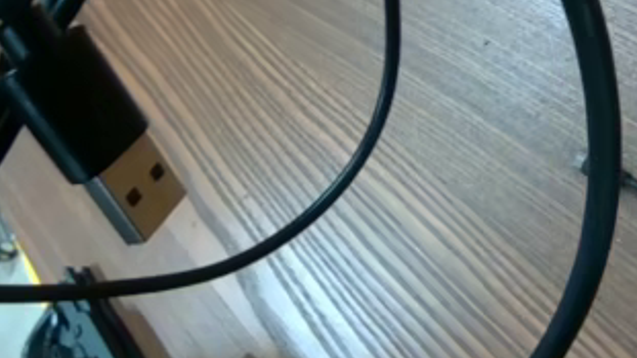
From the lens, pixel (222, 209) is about 43.1 cm away.
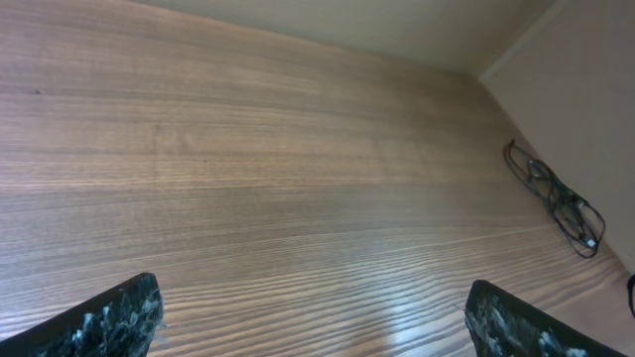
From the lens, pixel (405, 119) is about 69.5 cm away.
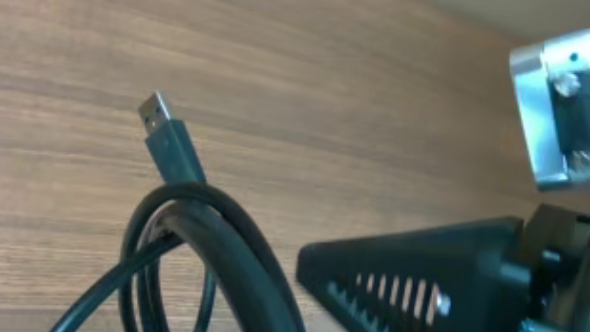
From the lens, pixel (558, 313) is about 15.3 cm away.
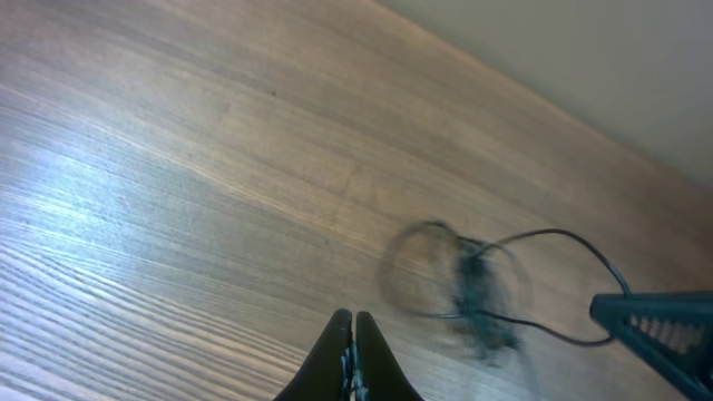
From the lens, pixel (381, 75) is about 51.2 cm away.
